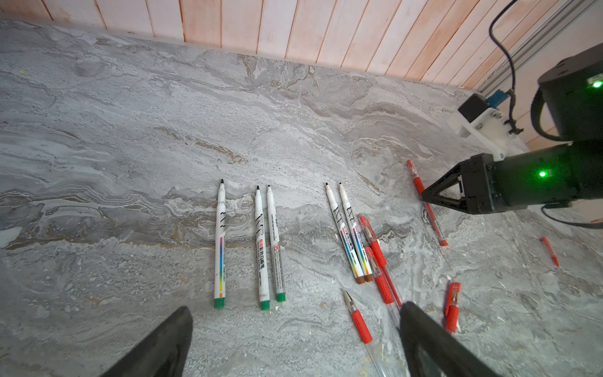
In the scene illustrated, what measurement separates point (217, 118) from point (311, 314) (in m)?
0.270

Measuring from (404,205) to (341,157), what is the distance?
0.124 meters

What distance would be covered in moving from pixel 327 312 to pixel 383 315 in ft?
0.232

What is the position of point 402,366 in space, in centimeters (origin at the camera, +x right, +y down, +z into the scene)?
(11.4, 17.4, 22.6)

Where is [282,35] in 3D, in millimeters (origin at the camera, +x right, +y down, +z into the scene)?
(-28, -298, 426)

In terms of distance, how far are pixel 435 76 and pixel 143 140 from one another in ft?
2.409

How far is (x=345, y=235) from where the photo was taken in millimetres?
269

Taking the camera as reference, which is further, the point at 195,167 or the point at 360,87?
the point at 360,87

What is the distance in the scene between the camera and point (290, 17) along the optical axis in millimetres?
406

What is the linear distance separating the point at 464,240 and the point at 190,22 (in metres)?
0.578

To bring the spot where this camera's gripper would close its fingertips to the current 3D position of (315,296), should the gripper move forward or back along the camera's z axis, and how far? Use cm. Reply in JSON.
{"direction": "forward", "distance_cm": 13.7}

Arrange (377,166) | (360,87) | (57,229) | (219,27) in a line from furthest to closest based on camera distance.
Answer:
(360,87) > (219,27) > (377,166) > (57,229)

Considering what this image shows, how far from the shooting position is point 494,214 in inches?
15.56

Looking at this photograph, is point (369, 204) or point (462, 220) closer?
point (369, 204)

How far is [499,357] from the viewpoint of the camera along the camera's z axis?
26.3 centimetres

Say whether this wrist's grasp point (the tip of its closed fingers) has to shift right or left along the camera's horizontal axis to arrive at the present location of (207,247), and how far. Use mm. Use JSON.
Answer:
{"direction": "left", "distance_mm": 94}

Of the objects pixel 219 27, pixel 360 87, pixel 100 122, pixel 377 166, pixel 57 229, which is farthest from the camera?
pixel 360 87

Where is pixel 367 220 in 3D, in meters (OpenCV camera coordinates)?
(0.099, 0.036, 0.293)

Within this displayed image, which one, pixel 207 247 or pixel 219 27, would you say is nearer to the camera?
pixel 207 247

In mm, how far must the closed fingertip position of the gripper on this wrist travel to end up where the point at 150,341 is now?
55

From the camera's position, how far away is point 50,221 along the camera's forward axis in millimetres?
195

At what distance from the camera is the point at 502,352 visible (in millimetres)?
268

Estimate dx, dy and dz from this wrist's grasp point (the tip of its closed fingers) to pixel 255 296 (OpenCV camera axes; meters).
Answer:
(-0.042, 0.049, 0.121)

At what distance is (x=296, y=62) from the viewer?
0.434 metres

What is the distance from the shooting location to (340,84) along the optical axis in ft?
1.459

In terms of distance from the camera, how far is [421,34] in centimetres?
49.7

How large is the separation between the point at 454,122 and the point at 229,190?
30.2 centimetres
